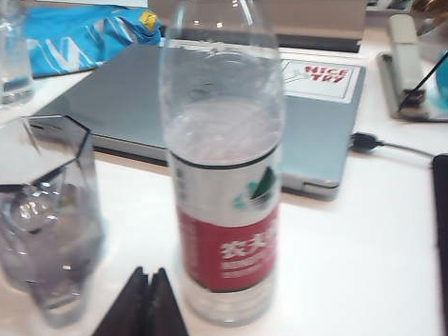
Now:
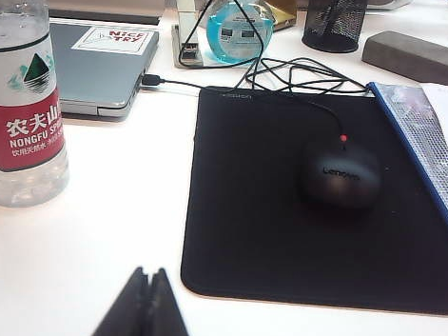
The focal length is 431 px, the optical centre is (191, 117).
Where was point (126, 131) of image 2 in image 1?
[340, 217]
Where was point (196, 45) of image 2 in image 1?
[423, 92]
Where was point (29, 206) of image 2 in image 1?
[234, 326]
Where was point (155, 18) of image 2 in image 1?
[354, 41]
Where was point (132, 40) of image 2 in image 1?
[335, 80]
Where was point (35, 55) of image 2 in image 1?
[267, 169]
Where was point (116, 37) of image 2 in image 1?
[314, 75]
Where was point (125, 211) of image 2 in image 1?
out of view
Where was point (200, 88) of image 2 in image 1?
[431, 157]
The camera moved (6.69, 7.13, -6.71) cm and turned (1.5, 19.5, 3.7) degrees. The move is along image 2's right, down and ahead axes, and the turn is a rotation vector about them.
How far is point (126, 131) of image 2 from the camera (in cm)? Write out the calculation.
Match in image 1: (340, 217)
Lens distortion: small
With the camera's turn undone = (340, 217) rotated by (-1.5, -19.5, -3.7) degrees = (194, 218)
Parallax in y = 218 - 131 = 87 px
Pixels from centre = 218 - 117 = 101 px
Depth = (focal length × move down - pixels from centre × move ahead) / parallax = (431 × 7.13 - 101 × (-6.71)) / 87 = (3073.03 - (-677.71)) / 87 = 3750.74 / 87 = 43.1 cm
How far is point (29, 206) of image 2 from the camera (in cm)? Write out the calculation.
Match in image 1: (234, 326)
Lens distortion: small
With the camera's turn undone = (234, 326) rotated by (-1.5, -19.5, -3.7) degrees = (99, 346)
Parallax in y = 346 - 206 = 140 px
Pixels from centre = 346 - 117 = 229 px
Depth = (focal length × move down - pixels from centre × move ahead) / parallax = (431 × 7.13 - 229 × (-6.71)) / 140 = (3073.03 - (-1536.59)) / 140 = 4609.62 / 140 = 32.9 cm
